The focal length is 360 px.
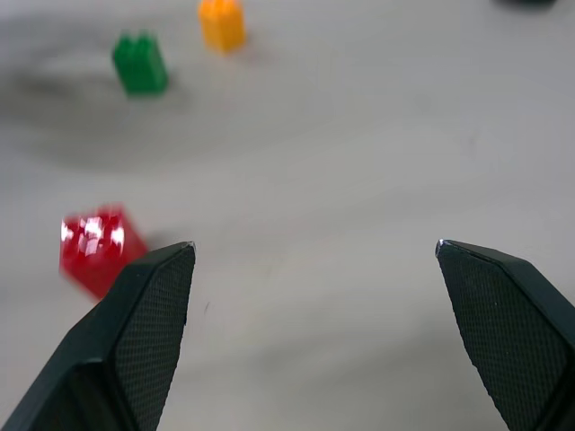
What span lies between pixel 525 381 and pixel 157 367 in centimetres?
7.1

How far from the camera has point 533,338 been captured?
64 mm

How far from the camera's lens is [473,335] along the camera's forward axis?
8.3cm

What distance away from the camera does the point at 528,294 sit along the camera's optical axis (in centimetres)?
6.7

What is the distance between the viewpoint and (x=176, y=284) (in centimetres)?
8.5

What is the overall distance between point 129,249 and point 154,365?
12.1 cm

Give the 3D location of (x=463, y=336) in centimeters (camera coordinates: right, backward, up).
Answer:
(4.5, -8.7, -3.0)

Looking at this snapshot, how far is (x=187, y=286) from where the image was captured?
9.4cm

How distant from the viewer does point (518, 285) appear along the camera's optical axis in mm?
69

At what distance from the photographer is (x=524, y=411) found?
66mm

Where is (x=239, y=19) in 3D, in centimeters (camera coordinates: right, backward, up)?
(-4.2, -33.3, 18.7)

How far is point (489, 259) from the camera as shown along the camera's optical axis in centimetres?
7.8

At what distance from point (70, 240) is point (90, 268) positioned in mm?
19

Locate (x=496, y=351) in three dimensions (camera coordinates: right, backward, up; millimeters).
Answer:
(45, -74, -29)

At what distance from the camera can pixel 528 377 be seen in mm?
65

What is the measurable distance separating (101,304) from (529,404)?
0.08 meters
